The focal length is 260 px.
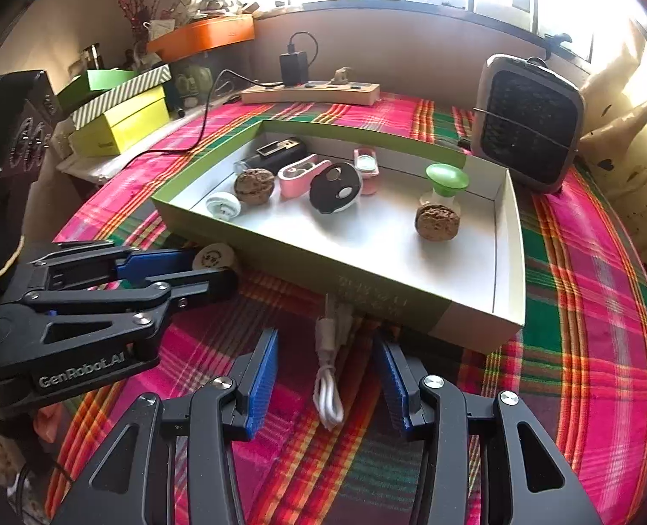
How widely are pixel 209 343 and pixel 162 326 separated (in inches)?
2.00

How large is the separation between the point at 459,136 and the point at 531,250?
0.685ft

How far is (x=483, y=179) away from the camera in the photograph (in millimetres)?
181

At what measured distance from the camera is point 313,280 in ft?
0.43

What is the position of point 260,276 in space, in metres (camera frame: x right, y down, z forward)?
(-0.038, 0.008, 0.155)

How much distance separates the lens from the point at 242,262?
0.518ft

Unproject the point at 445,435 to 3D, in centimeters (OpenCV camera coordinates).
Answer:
(3.2, 4.6, 5.3)

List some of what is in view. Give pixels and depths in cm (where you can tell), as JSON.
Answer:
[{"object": "coiled white USB cable", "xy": [328, 390]}, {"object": "cap", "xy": [213, 257], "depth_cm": 14.2}]

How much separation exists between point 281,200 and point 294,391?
14.0 centimetres

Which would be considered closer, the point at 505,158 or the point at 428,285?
the point at 428,285

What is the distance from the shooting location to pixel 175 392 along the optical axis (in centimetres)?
10.9

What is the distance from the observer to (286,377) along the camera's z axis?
0.12 m

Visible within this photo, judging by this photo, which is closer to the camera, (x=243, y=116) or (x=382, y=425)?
(x=382, y=425)

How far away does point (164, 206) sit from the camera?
15.8 cm

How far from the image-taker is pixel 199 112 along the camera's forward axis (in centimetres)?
45.1

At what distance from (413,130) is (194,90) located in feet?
1.69

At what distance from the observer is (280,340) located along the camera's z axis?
129mm

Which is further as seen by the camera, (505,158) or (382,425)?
(505,158)
